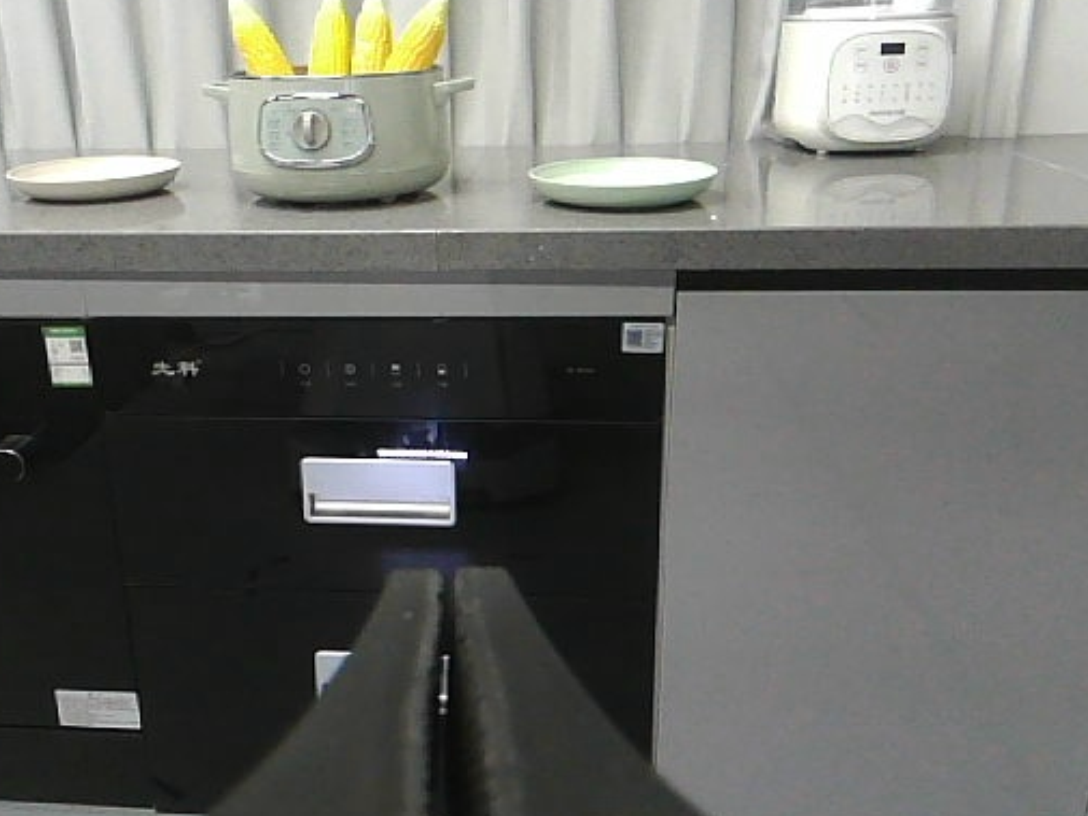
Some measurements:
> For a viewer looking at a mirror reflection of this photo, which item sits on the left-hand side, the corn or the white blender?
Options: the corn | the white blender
the white blender
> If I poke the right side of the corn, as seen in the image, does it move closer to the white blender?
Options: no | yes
no
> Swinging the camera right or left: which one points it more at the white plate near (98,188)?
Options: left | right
left
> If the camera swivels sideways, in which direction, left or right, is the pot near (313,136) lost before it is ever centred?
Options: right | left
right
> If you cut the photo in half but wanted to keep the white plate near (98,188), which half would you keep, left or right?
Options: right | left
left
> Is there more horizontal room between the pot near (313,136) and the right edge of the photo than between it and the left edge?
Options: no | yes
yes
